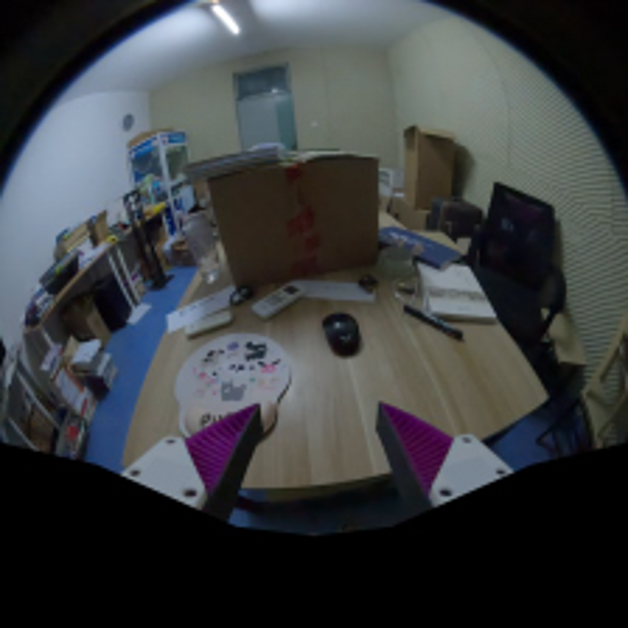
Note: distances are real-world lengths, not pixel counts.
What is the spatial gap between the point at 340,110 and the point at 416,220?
7.551 ft

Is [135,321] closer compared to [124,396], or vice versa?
[124,396]

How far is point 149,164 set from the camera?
2.281 m

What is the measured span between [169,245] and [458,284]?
3074mm

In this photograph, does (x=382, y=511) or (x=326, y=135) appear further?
(x=326, y=135)

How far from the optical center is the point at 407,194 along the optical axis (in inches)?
84.61

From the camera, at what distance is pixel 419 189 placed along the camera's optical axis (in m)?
1.866

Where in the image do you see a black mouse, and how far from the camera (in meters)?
(340,332), 0.450 meters

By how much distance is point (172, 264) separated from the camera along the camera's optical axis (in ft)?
8.925

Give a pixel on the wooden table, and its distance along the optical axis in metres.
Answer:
[323,407], 0.360 metres

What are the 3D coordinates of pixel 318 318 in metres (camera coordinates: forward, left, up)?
(0.534, -0.008, -0.010)

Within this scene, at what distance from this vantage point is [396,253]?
0.645 m

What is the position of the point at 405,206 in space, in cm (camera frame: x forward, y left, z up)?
(222.7, -92.9, 110.0)

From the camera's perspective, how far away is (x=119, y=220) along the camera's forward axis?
214.3 cm

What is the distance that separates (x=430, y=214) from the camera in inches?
71.72

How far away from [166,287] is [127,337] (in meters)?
0.795

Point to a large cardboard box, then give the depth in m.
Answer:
(292,211), 0.553 m

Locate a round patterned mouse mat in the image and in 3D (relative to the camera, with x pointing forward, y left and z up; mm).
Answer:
[239,368], at (433, 138, -102)

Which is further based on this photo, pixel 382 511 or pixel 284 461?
pixel 382 511

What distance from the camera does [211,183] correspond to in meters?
0.468

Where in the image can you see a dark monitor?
[517, 231]

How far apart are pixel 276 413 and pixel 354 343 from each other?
0.608ft

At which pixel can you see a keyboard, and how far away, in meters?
(335, 287), 0.621 meters
